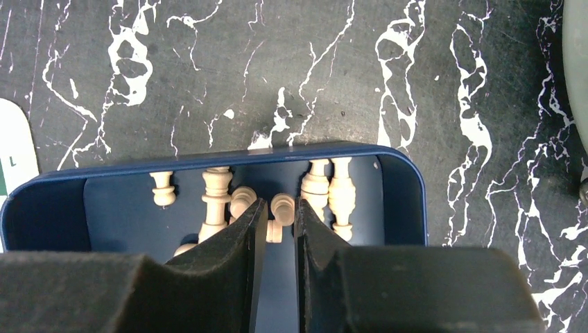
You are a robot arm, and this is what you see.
How far left or right of the fingertips is the tan pawn at (315,182)?
Answer: right 2.0 centimetres
Sideways move to line up with the dark blue tray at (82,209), please.
Answer: left 11.7 centimetres
Compute the distance along the gripper's forward axis from the finger tips to the dark blue tray.
Answer: 1.4 centimetres
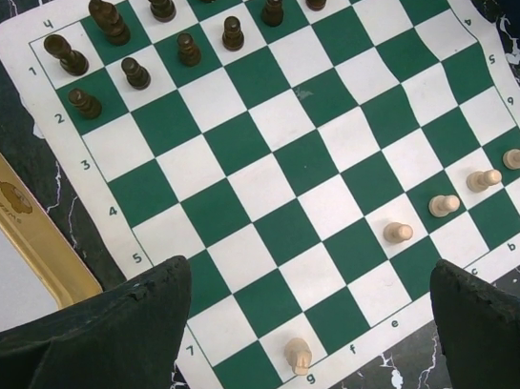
How far left or right of the fingertips is the rook at (57,47)?
Answer: left 16.1 centimetres
Sideways move to line up with the tan pawn at (518,157), please.
Answer: right 15.7 centimetres
Compute the distance along the gripper's forward axis from the finger tips to the board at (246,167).
Answer: 13.7 centimetres
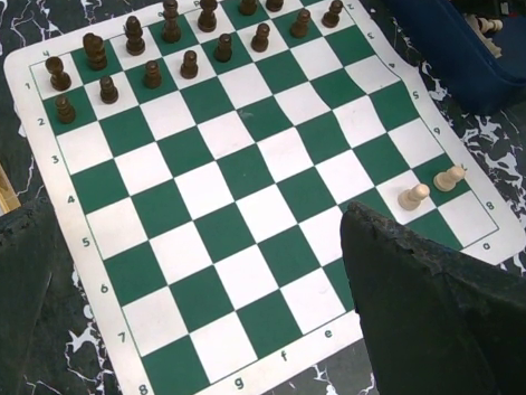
How far left or right of the fingertips is the tan pawn at (412,196)?
Answer: right 16.5 centimetres
Sideways move to line up with the blue tray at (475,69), please.
Answer: right 22.8 centimetres
Compute the distance along the gripper's forward axis from the finger tips to the board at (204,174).
Answer: 15.5 centimetres
